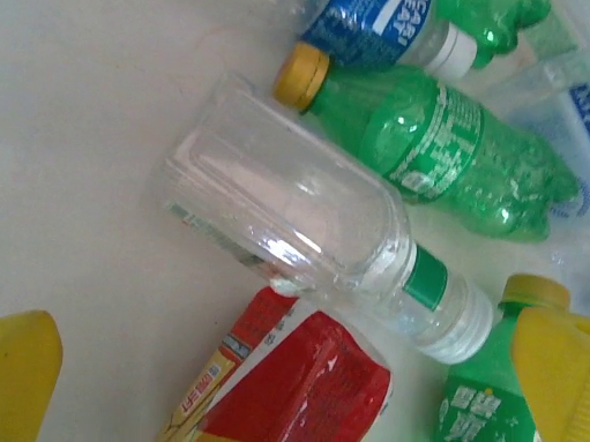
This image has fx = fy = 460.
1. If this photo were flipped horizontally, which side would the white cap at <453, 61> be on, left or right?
left
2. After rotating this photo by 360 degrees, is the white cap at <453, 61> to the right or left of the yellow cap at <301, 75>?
right
